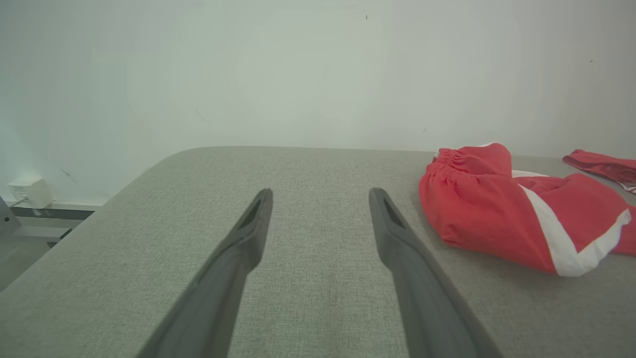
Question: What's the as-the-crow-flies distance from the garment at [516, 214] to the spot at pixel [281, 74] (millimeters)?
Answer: 533

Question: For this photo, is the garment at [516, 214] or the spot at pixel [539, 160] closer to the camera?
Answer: garment at [516, 214]

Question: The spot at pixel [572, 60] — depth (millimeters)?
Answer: 536

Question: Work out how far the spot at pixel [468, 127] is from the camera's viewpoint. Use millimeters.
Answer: 621

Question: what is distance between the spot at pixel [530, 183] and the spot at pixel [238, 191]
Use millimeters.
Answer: 391

